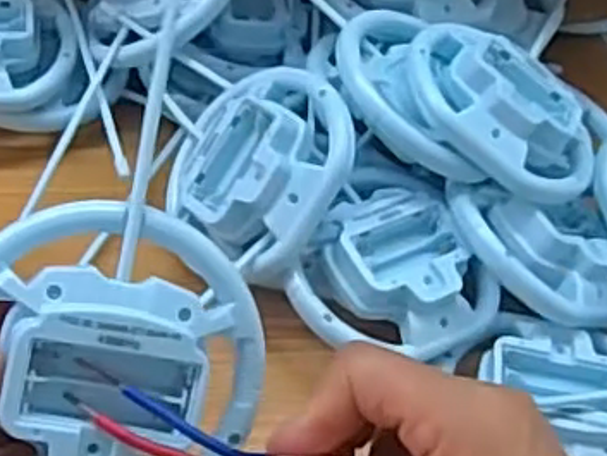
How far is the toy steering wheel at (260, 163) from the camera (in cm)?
47.2
